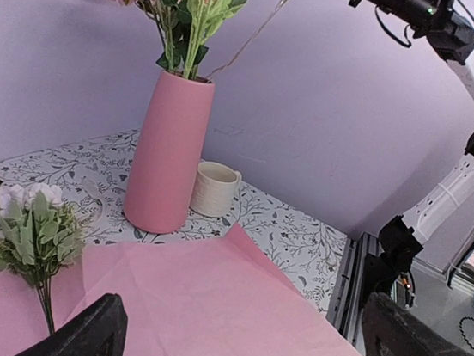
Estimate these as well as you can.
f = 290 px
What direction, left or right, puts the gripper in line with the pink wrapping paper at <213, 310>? Left
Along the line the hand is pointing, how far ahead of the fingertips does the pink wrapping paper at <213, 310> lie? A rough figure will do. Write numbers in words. One hundred ninety-seven millimetres
